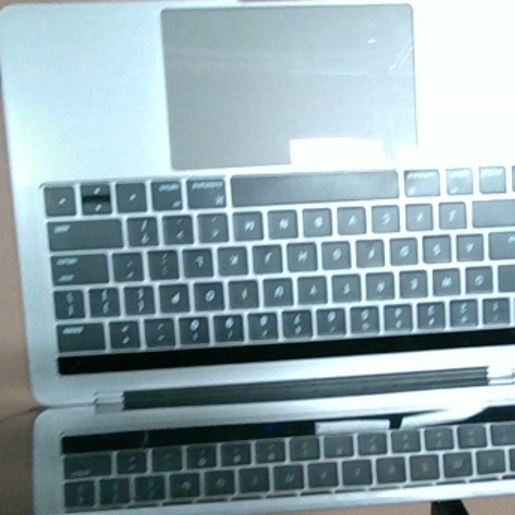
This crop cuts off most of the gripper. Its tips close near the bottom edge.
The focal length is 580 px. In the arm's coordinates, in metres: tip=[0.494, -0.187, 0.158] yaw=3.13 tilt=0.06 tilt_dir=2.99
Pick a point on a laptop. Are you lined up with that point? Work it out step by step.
Laptop: pixel (288, 93)
Where the gripper would land: (263, 495)
Error right in the image ~ 0.015 m
Error up in the image ~ 0.154 m
Image right, in the arm's axes = (cos(yaw), sin(yaw)) = (cos(3.13), sin(3.13)) = (-1.000, 0.012)
Image up, in the arm's axes = (-sin(yaw), cos(yaw)) = (-0.012, -1.000)
Move = error right * image right + error up * image up = 0.015 * (-1.000, 0.012) + 0.154 * (-0.012, -1.000) = (-0.017, -0.154) m
Goal = tip + move = (0.494, -0.187) + (-0.017, -0.154) = (0.477, -0.341) m
Distance to move = sqrt((-0.017)**2 + (-0.154)**2) = 0.155 m
Lined up (within 0.02 m)? 0.155 >= 0.02, so no
